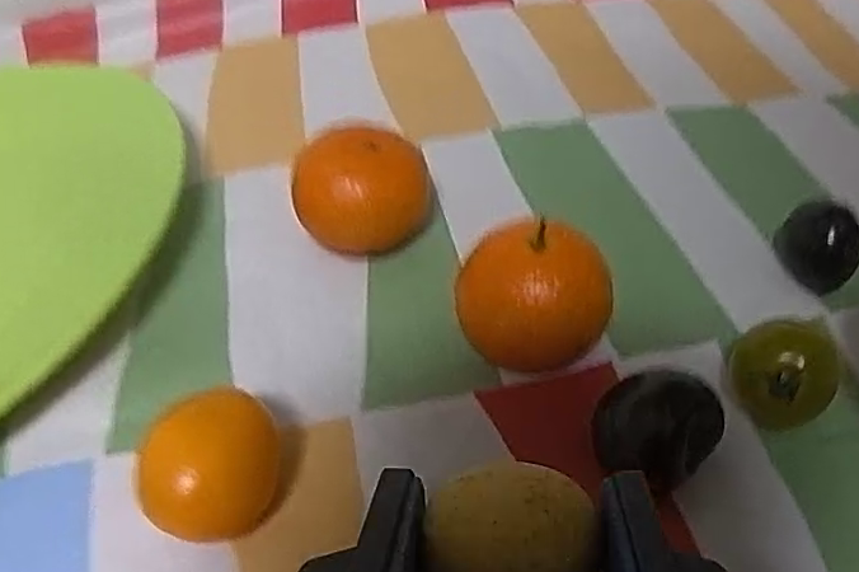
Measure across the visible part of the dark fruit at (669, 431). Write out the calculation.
True span ≈ 2.8 cm
Edges: (599, 402), (713, 450)
Apparent span = sqrt((713 - 599)^2 + (450 - 402)^2) = 124 px
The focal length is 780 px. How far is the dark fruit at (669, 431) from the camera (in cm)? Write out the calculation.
Depth = focal length * true span / apparent span = 780 * 2.8 / 124 = 17.6 cm
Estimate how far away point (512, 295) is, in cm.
18.7
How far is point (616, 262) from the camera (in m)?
0.235
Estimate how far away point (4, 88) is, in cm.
28.2
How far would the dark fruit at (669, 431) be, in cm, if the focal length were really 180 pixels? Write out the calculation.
Depth = focal length * true span / apparent span = 180 * 2.8 / 124 = 4.1 cm
